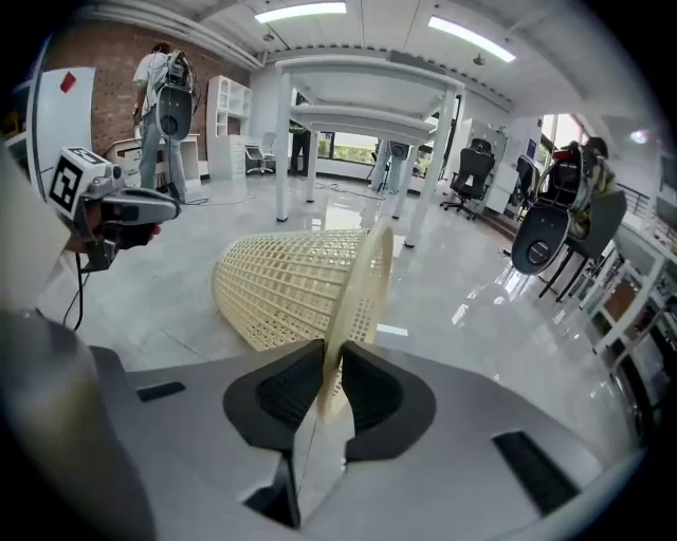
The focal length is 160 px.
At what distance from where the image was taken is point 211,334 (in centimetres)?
28.2

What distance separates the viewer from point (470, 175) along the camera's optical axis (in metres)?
1.787

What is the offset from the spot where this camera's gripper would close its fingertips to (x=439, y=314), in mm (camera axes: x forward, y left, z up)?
(315, -324, -97)

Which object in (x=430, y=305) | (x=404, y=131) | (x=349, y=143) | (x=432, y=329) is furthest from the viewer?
(x=349, y=143)

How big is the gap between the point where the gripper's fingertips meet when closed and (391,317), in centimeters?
34.3

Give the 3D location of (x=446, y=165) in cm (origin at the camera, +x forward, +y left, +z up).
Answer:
(275.4, -247.5, 220.1)

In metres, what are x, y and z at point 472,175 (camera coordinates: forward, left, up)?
(1.761, -2.059, 1.335)

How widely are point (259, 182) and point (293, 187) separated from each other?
0.639 meters

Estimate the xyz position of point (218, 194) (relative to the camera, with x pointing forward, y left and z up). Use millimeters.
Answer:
(1285, 1136, 685)

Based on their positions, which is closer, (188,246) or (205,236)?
(188,246)

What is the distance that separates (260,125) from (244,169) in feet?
4.399

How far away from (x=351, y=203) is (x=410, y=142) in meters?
0.727

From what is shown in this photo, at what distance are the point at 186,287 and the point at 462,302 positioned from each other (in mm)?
900

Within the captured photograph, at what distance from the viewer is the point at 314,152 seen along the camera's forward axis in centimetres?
103.7

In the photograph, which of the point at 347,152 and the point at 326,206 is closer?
the point at 326,206

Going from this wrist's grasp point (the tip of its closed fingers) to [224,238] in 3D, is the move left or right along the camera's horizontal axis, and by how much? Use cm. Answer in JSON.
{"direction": "left", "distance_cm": 47.8}

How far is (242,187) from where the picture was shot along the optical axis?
5.303ft

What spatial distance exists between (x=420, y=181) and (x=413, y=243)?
3109 mm

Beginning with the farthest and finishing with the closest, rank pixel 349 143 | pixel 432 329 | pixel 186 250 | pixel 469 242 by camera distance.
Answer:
pixel 349 143 > pixel 469 242 > pixel 186 250 > pixel 432 329

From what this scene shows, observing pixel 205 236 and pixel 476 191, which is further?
pixel 476 191

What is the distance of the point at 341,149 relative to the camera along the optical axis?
3.218 meters

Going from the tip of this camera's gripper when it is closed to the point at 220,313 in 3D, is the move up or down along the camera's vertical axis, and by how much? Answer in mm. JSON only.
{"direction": "down", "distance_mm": 65}

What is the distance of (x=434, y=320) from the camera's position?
401 millimetres

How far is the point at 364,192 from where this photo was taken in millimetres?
2005

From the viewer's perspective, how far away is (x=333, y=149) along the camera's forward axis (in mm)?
3232

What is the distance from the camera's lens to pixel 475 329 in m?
0.379

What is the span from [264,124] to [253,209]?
3495 mm
